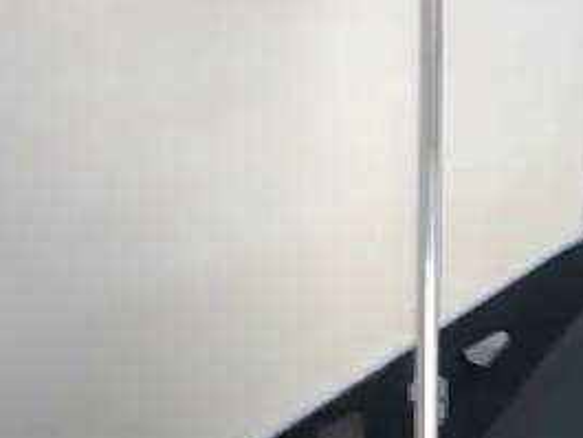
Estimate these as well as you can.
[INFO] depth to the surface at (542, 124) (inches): 14.3
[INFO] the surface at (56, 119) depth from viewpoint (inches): 7.1
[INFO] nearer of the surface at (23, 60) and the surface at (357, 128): surface at (23, 60)
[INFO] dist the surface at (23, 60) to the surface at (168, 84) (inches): 1.3
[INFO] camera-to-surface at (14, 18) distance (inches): 6.8
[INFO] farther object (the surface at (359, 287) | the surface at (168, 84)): surface at (359, 287)
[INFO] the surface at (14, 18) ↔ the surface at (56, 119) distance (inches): 0.7
